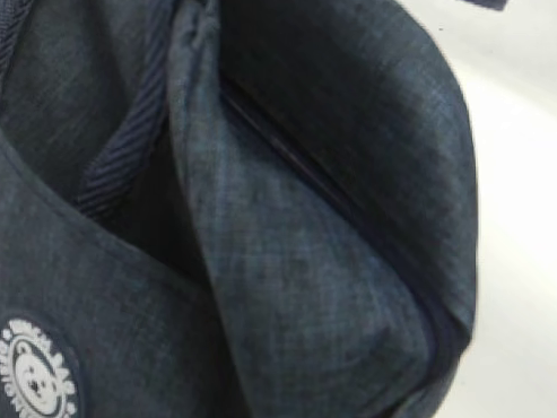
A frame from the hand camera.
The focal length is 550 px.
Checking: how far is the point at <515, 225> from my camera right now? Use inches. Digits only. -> 11.6
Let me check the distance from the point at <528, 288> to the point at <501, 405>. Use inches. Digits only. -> 2.4
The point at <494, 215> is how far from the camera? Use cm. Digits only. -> 29.5
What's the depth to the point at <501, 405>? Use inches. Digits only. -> 9.5
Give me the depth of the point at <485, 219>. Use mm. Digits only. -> 293
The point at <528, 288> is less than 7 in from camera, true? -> no
